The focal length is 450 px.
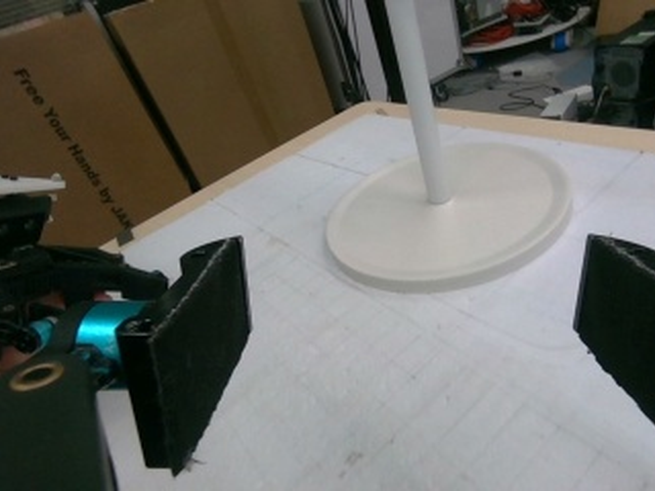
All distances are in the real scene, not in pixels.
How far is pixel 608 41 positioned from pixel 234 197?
145.4cm

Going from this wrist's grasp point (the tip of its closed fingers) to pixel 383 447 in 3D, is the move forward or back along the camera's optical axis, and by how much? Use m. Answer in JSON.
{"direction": "forward", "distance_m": 0.115}

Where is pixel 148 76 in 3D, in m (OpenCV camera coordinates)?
(-0.699, -0.665, 1.811)

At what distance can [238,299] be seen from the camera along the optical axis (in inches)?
3.82

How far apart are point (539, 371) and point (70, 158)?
1956mm

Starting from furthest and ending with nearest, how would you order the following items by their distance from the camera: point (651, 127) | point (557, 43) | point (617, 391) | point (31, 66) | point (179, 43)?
point (557, 43) > point (179, 43) > point (31, 66) > point (651, 127) > point (617, 391)

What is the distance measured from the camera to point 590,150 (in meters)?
0.38

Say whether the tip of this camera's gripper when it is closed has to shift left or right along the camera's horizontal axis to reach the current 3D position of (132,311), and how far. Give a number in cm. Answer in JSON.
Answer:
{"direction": "left", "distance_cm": 5.1}

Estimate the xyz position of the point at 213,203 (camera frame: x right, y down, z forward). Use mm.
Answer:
(-140, -52, 569)

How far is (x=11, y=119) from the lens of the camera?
65.80 inches

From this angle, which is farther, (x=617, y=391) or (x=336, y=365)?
(x=336, y=365)

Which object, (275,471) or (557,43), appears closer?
(275,471)

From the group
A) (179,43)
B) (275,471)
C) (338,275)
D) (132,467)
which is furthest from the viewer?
(179,43)

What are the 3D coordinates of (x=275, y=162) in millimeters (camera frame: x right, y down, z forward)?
(-70, -114, 619)

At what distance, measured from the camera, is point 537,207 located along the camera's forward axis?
32.3 centimetres

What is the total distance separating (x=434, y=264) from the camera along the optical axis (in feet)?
1.03

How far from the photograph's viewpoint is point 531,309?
10.37 inches

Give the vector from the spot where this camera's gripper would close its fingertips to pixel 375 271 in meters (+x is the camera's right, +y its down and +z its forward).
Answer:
(0.018, 0.013, 0.219)

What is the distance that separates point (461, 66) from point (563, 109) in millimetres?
1175

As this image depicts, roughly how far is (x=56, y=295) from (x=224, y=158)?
180.1 cm

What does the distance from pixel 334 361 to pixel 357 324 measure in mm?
33

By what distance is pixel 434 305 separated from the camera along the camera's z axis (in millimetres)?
294

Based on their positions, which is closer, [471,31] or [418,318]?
[418,318]

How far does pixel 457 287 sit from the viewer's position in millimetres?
299

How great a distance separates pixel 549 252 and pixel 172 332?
28.9 centimetres

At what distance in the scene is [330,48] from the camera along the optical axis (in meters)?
2.08

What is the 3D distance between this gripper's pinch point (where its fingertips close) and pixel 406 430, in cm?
15.1
